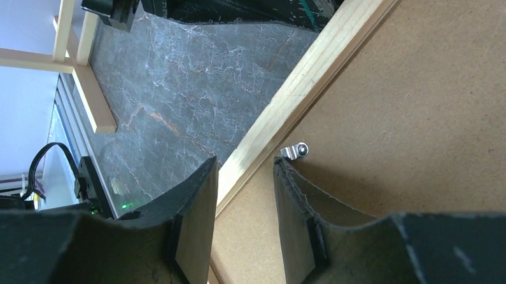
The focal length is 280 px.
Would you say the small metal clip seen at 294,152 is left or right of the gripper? I'd say right.
